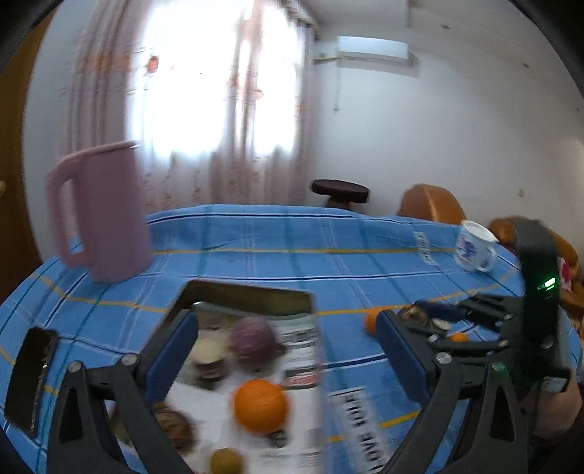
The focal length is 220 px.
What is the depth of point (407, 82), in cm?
167.4
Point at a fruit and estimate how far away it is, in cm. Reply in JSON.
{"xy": [411, 312], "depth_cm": 17.9}
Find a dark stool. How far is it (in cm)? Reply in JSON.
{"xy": [339, 190], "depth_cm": 202.0}
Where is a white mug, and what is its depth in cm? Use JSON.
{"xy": [475, 248], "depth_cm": 36.6}
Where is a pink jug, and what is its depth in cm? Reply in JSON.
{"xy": [105, 214], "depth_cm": 24.4}
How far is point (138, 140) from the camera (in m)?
0.741
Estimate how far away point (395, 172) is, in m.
2.191
